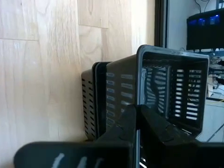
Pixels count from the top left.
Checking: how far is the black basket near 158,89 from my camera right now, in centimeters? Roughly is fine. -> Roughly 22 centimeters.
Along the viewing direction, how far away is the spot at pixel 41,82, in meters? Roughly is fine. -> Roughly 0.17 meters.
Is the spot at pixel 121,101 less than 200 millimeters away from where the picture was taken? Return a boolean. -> True
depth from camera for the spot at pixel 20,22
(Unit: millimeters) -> Roughly 149 millimeters.
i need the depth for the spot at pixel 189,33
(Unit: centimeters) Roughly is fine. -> Roughly 203 centimeters.
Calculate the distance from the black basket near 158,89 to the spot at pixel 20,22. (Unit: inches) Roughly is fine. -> Roughly 7 inches.
